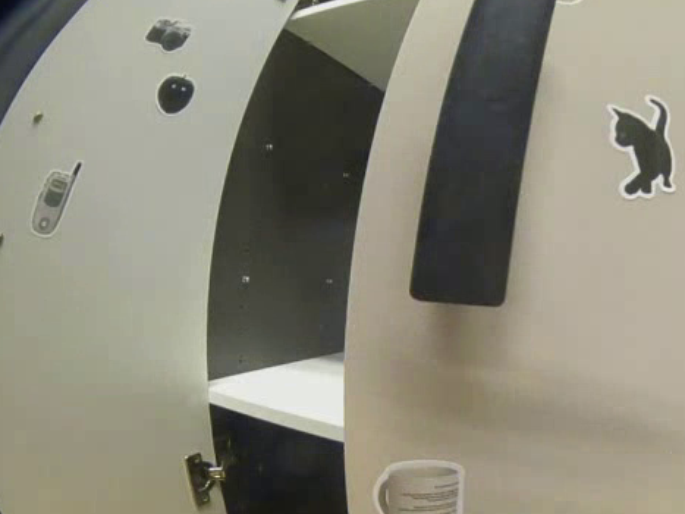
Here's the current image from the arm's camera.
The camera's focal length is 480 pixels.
depth to the spot at (189, 410): 38.0 centimeters
the spot at (672, 140) camera distance: 18.3 centimeters
point-to-point distance the spot at (672, 140)–the spot at (189, 410): 41.3 centimeters
camera-to-spot at (631, 109) distance: 18.9 centimeters
lens-to-spot at (641, 80) distance: 19.0 centimeters
distance camera to the spot at (578, 212): 18.8 centimeters
